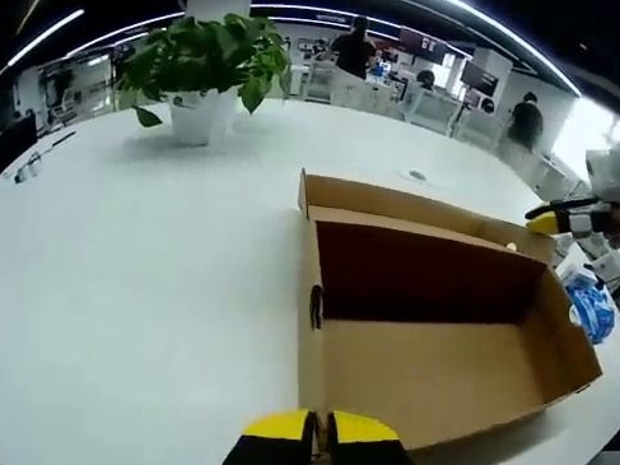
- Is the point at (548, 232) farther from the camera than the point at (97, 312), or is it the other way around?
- the point at (548, 232)
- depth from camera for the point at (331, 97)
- 262.7 centimetres
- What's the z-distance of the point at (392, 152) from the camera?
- 63.9 centimetres
